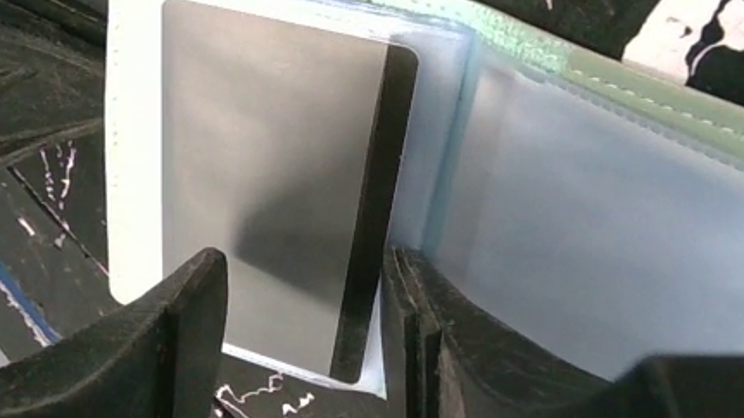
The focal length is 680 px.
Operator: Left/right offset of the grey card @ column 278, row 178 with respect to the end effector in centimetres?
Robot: It's 0.5 centimeters left.
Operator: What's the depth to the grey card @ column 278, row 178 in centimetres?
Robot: Maybe 14.6 centimeters.
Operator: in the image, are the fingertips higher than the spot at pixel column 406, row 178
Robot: No.
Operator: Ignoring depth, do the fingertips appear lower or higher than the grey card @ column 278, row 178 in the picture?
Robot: In the picture, the fingertips appear lower than the grey card @ column 278, row 178.
